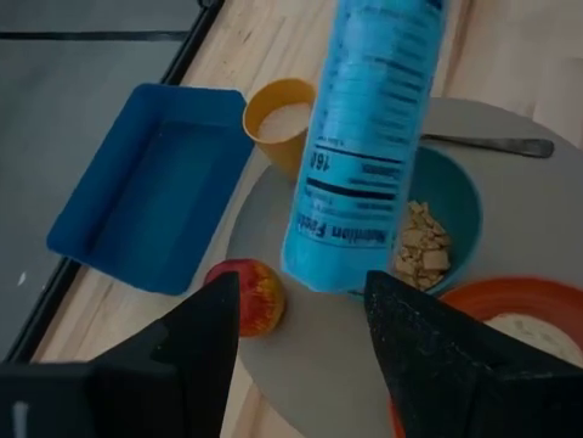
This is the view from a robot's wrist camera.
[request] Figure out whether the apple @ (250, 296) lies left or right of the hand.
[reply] left
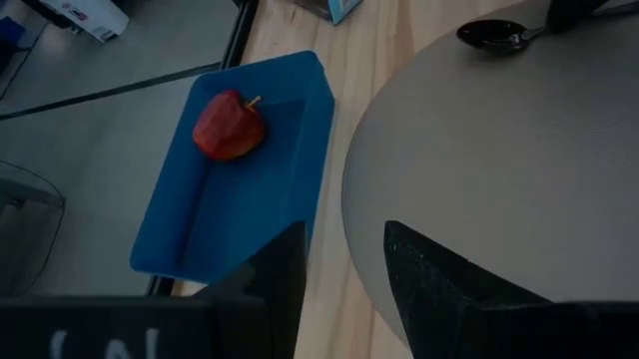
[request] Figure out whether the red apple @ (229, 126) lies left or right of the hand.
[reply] left
